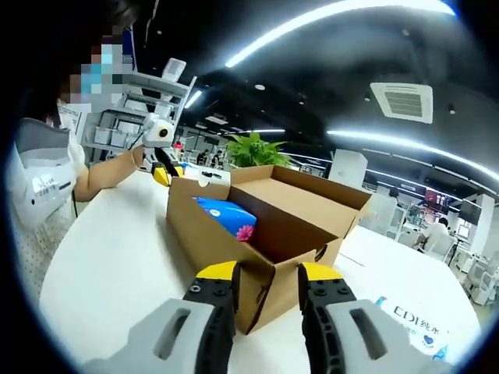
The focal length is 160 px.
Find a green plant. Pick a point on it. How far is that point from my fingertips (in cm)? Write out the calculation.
Where the fingertips would meet: at (276, 256), depth ≈ 12.8 cm
Green plant: at (248, 151), depth ≈ 83.0 cm
Forward = object depth − fingertip depth = 83.0 − 12.8 = 70.2 cm
Right of the fingertips ≈ -8.8 cm
Down from the fingertips ≈ -25.5 cm
Distance = √(forward² + right² + down²) = √(70.2² + (-8.8)² + (-25.5)²) = 75.2 cm
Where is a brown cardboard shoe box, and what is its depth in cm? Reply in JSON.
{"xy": [306, 213], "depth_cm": 27.6}
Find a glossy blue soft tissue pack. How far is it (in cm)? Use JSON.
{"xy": [239, 222], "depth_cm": 29.9}
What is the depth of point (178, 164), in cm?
35.0
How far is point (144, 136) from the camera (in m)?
0.308
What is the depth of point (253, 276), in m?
0.111
